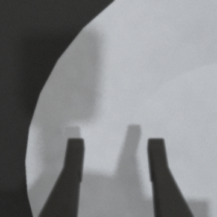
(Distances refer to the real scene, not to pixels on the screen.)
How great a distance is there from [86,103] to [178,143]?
0.167ft

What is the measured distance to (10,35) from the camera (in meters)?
0.159

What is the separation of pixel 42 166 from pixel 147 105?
0.059 meters

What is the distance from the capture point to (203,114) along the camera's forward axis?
5.97 inches

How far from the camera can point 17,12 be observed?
15.6cm

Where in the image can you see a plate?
(186, 96)

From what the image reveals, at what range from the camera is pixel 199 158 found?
0.158m

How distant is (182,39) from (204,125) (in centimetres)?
4.4

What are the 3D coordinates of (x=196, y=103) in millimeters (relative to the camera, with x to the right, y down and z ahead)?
(43, -2, 151)

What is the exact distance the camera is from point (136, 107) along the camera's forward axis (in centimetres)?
15.5

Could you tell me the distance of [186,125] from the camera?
15.4 cm

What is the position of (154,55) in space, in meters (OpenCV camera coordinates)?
(0.021, -0.024, 0.142)

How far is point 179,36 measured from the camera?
0.450 ft

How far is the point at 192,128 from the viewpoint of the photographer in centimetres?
15.4

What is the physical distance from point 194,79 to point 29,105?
8.6 cm
